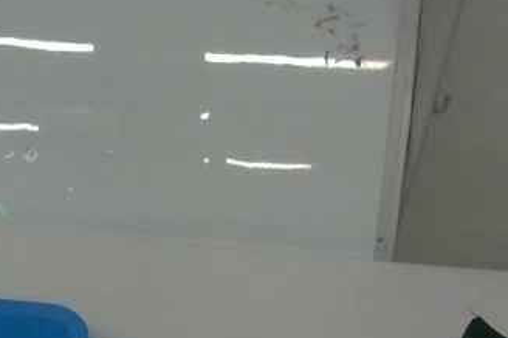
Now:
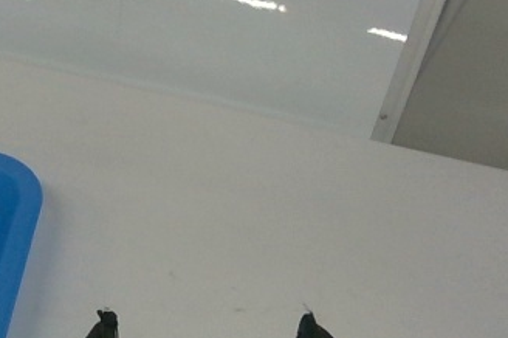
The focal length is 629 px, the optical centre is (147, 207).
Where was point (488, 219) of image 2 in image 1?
[490, 315]
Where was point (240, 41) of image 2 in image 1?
[243, 193]
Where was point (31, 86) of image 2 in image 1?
[74, 251]
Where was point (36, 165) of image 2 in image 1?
[82, 313]
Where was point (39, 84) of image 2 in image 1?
[80, 249]
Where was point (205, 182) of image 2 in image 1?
[227, 311]
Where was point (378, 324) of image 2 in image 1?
out of view
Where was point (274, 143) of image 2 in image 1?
[285, 273]
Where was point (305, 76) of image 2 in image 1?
[304, 214]
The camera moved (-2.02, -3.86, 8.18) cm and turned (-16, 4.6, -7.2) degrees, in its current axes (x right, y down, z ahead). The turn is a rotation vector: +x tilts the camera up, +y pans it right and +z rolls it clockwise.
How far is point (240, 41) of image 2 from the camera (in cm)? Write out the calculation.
In image 1: (243, 193)
Lens distortion: small
Corrected for the turn = (243, 193) rotated by (16, -4.6, 7.2) degrees = (207, 22)
Parallax in x = 207 - 240 = -33 px
Pixels from centre = 207 - 147 = 60 px
Depth = (focal length * move right - pixels from centre * move ahead) / parallax = (629 * (-2.02) - 60 * 8.18) / (-33) = (-1270.58 - 490.8) / (-33) = -1761.38 / (-33) = 53.4 cm
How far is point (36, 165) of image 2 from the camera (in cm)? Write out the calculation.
In image 1: (82, 313)
Lens distortion: small
Corrected for the turn = (82, 313) rotated by (16, -4.6, 7.2) degrees = (29, 124)
Parallax in y = 124 - 165 = -41 px
Pixels from centre = 124 - 207 = -83 px
Depth = (focal length * move down - pixels from centre * move ahead) / parallax = (629 * (-3.86) - (-83) * 8.18) / (-41) = (-2427.94 - (-678.94)) / (-41) = -1749 / (-41) = 42.7 cm
